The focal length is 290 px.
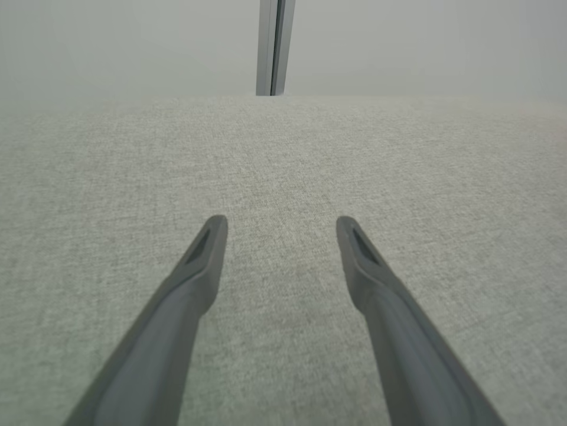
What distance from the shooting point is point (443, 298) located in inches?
4.70

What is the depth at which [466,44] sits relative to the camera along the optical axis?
2.013 ft

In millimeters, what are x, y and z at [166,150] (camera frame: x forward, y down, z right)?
(183, -39, -73)

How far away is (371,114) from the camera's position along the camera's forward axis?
0.851 ft

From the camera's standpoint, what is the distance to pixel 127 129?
0.660 feet

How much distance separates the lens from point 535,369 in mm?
102

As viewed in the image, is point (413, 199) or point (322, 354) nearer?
point (322, 354)

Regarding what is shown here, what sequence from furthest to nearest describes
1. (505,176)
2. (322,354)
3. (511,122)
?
1. (511,122)
2. (505,176)
3. (322,354)

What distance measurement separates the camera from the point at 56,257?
0.388ft

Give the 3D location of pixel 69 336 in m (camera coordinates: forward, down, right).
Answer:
(0.097, 0.041, -0.071)

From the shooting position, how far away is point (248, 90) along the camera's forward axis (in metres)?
0.563

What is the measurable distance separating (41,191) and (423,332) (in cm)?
17.8

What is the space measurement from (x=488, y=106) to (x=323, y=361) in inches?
14.30

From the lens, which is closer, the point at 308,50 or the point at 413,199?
the point at 413,199

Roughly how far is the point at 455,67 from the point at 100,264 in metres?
0.797

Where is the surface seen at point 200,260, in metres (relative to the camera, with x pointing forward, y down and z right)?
(0.083, 0.013, -0.023)

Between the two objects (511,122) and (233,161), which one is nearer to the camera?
(233,161)

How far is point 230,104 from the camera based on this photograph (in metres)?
0.253

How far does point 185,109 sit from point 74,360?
0.644 ft

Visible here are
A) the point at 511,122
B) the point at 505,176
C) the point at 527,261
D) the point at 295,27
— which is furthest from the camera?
the point at 295,27

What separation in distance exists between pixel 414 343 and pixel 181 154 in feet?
0.537

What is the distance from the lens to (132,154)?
177 mm

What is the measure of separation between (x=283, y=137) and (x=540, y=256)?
6.54 inches
